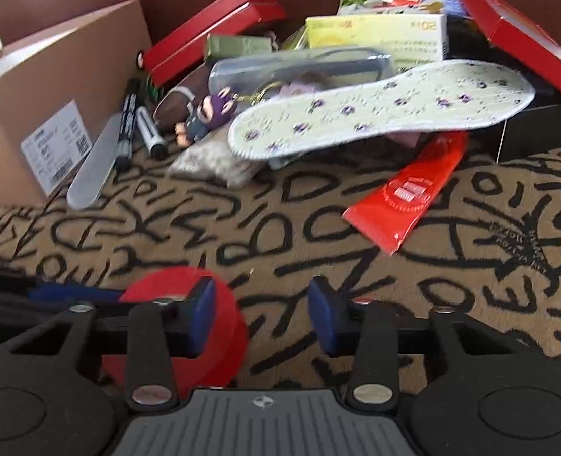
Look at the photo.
**Question:** Please determine how far apart the surface at (436, 182) and the surface at (345, 83) are.
**Answer:** 97 mm

**Question:** depth from camera for the surface at (345, 83)
**Answer:** 255 mm

**Question:** If I'm looking through this camera, how far away is the surface at (72, 250)?
**Answer:** 243 mm

